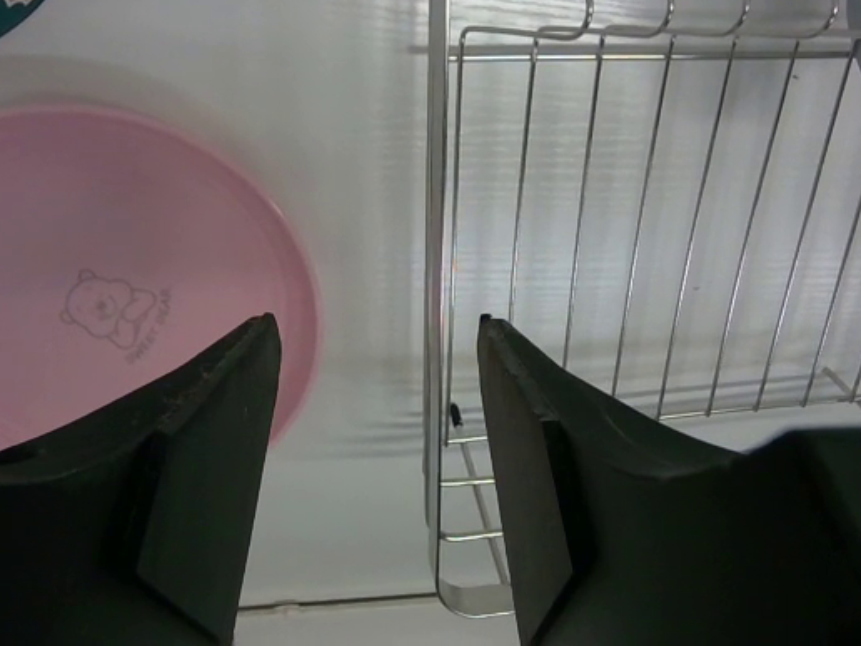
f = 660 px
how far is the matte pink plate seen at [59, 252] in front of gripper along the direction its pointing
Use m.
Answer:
0.103 metres
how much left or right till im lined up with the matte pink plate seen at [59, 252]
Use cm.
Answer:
14.6 centimetres left
